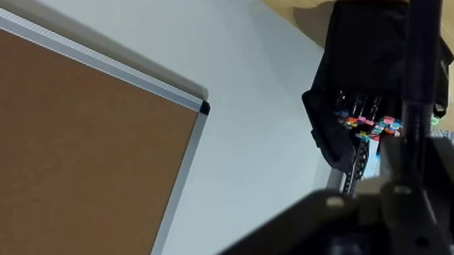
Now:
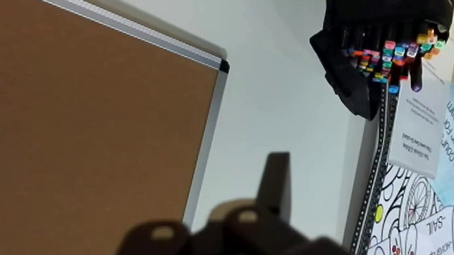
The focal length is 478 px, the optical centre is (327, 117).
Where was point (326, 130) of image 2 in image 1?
[296, 171]
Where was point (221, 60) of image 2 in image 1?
[203, 101]
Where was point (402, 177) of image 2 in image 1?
hidden
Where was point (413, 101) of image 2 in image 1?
hidden
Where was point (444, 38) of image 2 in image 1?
[440, 114]
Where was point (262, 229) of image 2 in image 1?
on the gripper
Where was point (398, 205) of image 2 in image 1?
hidden
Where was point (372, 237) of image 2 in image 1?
out of view
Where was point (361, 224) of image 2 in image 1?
out of view
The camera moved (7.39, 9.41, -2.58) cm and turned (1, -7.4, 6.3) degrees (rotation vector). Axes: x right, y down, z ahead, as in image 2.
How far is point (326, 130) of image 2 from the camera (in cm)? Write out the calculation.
In image 1: (296, 171)
Lens distortion: small
Without the rotation = (296, 171) rotated by (-1, 7.4, -6.3) degrees = (364, 179)
Parallax in y = 179 − 130 = 49 px
Pixels from centre = 179 − 117 = 62 px
Depth = (focal length × move down − pixels from centre × move ahead) / parallax = (478 × 9.41 − 62 × (-2.58)) / 49 = (4497.98 − (-159.96)) / 49 = 4657.94 / 49 = 95.1 cm
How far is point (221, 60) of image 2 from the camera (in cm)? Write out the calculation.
In image 1: (203, 101)
Lens distortion: small
Without the rotation = (203, 101) rotated by (-1, 7.4, -6.3) degrees = (266, 120)
Parallax in y = 120 − 60 = 60 px
Pixels from centre = 120 − 117 = 3 px
Depth = (focal length × move down − pixels from centre × move ahead) / parallax = (478 × 9.41 − 3 × (-2.58)) / 60 = (4497.98 − (-7.74)) / 60 = 4505.72 / 60 = 75.1 cm
